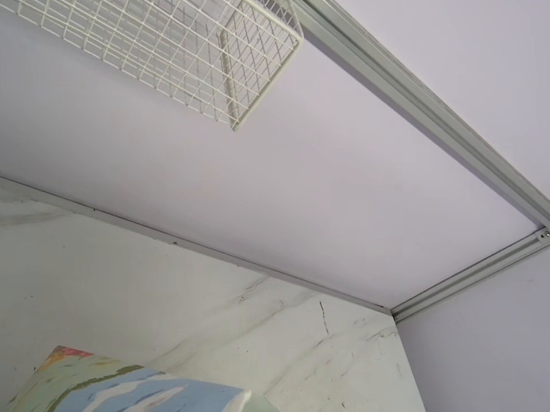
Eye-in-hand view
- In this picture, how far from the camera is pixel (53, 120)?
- 465mm
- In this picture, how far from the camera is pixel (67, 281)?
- 469mm
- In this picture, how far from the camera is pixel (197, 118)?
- 507mm
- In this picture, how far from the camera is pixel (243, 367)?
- 585mm
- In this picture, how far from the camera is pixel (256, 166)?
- 586mm
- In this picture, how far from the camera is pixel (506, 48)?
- 522mm
